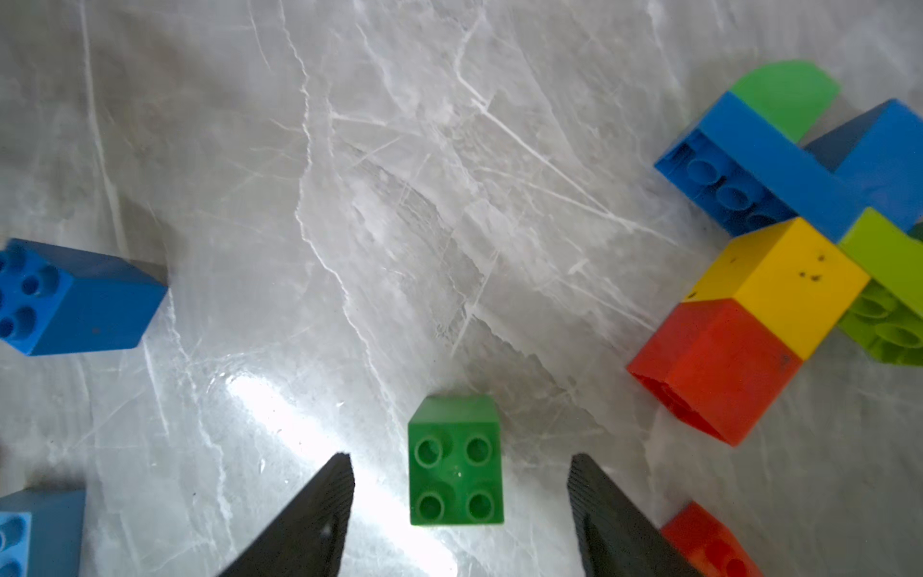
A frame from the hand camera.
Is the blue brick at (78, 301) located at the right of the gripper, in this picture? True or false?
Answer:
False
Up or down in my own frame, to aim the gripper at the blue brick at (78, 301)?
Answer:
Up
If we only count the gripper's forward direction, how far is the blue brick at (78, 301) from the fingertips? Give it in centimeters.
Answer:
4.8 cm
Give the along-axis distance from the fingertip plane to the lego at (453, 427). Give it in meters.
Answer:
0.014 m
